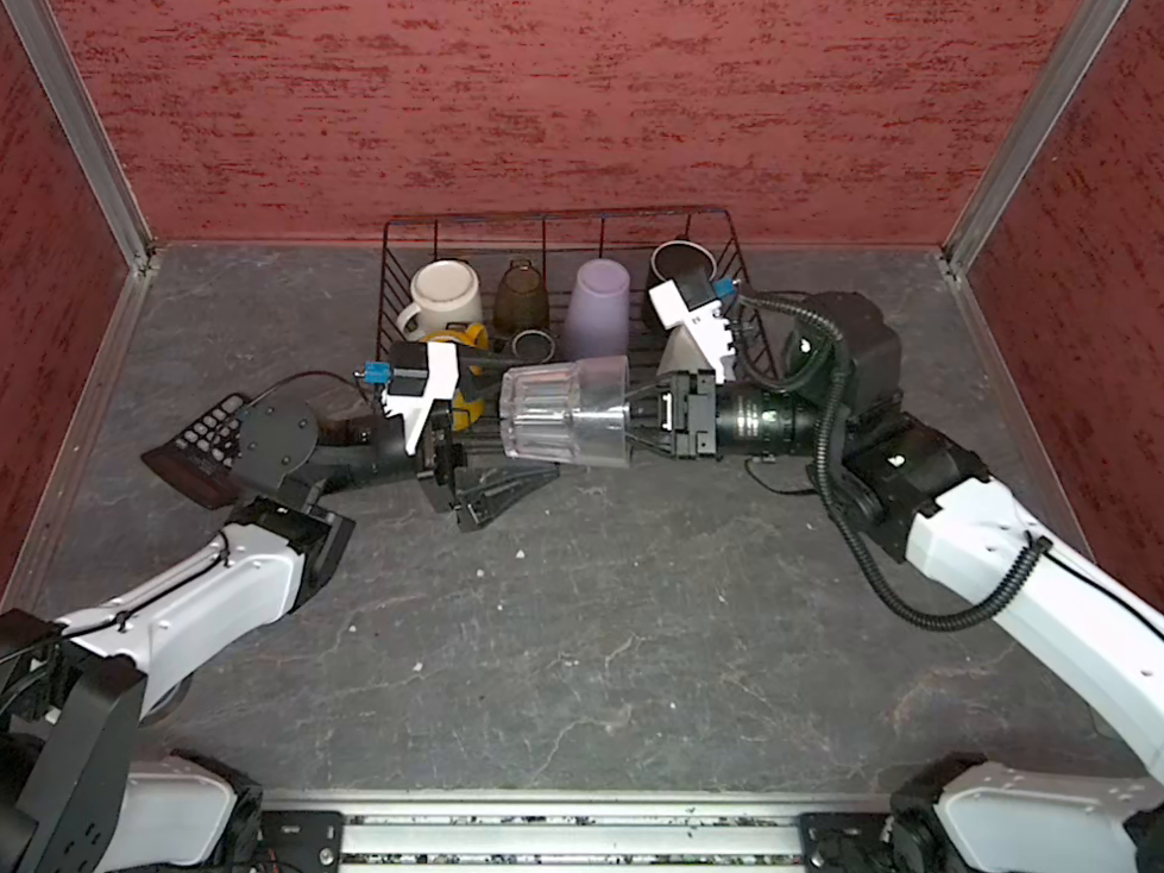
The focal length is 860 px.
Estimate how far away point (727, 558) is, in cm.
94.4
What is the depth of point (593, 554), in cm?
94.4
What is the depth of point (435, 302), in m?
1.036
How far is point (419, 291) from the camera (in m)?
1.051
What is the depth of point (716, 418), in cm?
61.3
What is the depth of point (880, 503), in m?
0.565
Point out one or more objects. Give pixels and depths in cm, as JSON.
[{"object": "olive green glass cup", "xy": [521, 296], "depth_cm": 105.4}, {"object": "white mug red inside", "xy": [444, 294], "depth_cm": 104.6}]
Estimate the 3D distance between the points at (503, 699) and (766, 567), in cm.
31.6
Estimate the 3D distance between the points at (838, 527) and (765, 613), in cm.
37.9
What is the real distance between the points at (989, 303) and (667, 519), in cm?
63.5
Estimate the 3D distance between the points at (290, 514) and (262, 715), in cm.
29.4
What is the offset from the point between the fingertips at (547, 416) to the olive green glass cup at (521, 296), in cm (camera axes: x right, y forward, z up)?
-1.7, 38.0, 10.9
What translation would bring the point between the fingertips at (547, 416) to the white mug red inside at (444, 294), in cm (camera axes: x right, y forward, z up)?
-11.1, 37.2, 11.1
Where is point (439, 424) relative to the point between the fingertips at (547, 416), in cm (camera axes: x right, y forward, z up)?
-8.4, -1.0, -0.5
